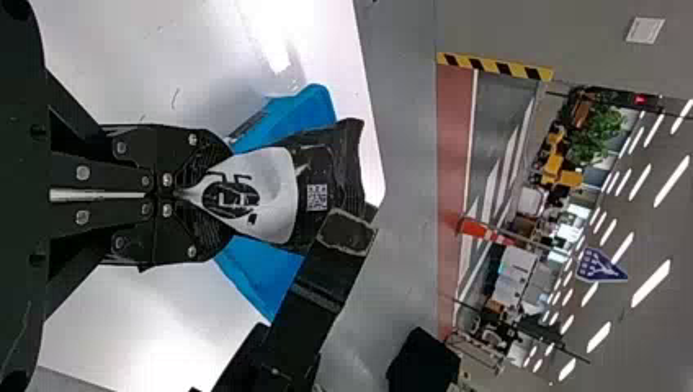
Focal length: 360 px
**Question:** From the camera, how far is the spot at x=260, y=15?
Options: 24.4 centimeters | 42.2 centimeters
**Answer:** 42.2 centimeters

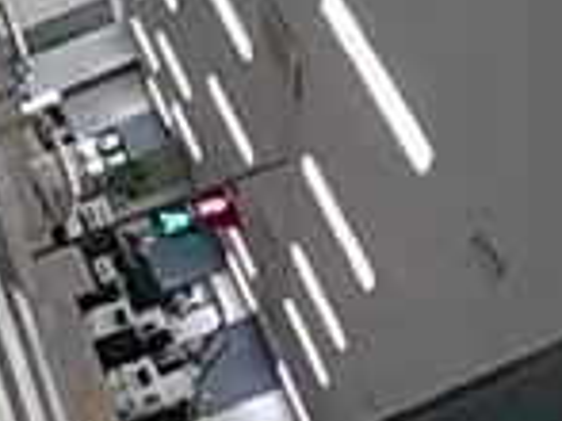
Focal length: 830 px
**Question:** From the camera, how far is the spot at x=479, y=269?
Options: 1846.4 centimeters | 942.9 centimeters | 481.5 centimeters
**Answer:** 481.5 centimeters

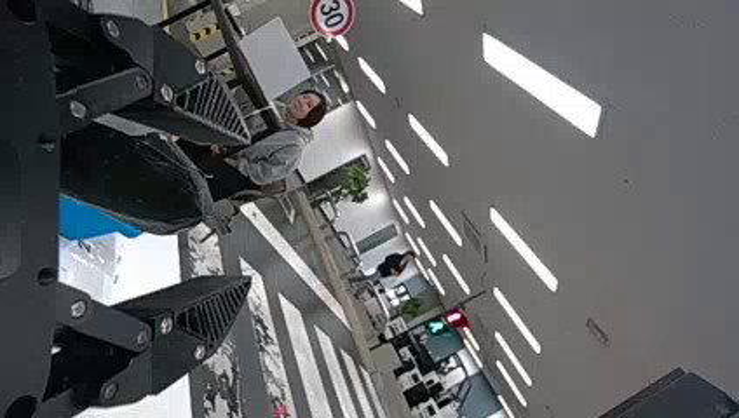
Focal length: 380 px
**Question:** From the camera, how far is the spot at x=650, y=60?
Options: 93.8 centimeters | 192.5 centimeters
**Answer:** 192.5 centimeters

